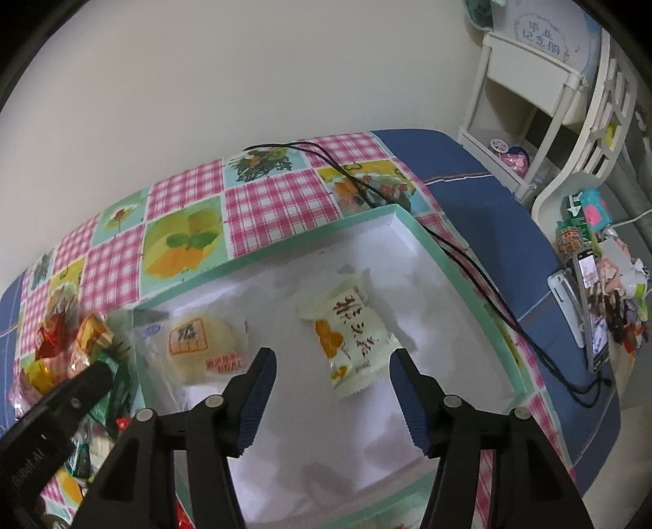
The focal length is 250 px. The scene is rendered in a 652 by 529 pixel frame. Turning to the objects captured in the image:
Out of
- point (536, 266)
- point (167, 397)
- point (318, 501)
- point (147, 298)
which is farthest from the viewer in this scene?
point (536, 266)

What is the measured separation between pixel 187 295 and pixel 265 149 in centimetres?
26.4

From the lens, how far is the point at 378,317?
0.20 m

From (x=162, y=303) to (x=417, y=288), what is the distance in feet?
0.82

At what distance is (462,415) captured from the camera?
0.07 metres

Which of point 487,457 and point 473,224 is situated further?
point 473,224

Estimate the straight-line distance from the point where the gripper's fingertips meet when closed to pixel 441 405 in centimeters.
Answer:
6.9

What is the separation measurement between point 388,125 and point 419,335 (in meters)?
0.41

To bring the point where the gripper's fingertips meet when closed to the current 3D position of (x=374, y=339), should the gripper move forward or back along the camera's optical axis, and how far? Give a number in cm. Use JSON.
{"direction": "forward", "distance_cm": 6.4}

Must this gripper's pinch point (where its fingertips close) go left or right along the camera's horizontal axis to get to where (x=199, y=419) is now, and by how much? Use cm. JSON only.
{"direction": "left", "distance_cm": 4.2}

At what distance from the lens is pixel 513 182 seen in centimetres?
37.8

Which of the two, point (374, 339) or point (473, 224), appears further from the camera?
point (473, 224)

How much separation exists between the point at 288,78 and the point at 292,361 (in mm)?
386

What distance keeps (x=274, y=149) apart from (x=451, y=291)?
12.80 inches

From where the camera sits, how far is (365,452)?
165 mm

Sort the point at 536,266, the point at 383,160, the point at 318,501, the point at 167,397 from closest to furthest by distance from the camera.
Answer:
the point at 318,501 → the point at 167,397 → the point at 536,266 → the point at 383,160

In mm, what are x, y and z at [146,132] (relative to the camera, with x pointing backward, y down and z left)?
(-247, -232, 277)

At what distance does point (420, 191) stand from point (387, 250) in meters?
0.12

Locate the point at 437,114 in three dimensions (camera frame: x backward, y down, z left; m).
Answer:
(-0.406, -0.365, -0.227)

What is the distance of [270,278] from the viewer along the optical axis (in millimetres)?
238

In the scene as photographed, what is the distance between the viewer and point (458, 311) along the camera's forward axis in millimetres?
222

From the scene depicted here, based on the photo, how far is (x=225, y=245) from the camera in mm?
256

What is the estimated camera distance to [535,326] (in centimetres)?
22.1

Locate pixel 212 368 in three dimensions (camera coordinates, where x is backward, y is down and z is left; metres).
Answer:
(-0.156, 0.057, 0.082)

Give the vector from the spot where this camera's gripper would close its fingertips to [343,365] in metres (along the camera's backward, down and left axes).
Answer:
(-0.055, 0.024, -0.009)

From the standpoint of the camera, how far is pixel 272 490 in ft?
0.48
